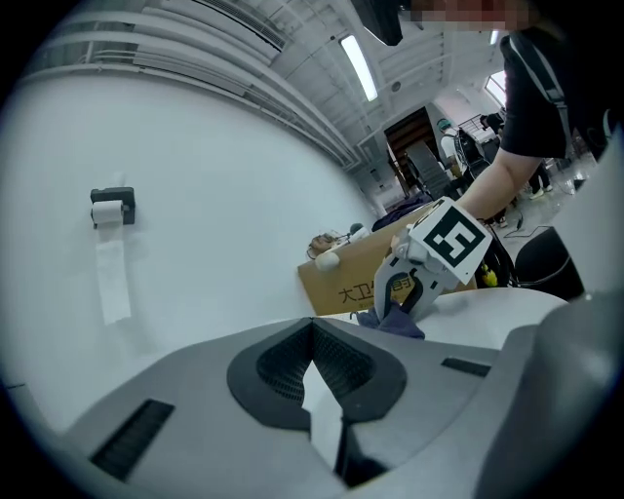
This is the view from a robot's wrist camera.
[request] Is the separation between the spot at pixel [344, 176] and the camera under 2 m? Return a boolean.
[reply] False
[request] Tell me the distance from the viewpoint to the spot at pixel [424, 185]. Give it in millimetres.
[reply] Roughly 2381 mm from the viewpoint.
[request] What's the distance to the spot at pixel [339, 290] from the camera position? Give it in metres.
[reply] Somewhere near 0.73 m.
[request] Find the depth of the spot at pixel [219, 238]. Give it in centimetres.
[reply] It's roughly 59 cm from the lens.
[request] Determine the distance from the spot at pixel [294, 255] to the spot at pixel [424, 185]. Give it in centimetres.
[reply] Looks like 305 cm.
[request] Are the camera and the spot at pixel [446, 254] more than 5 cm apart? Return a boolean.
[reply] True
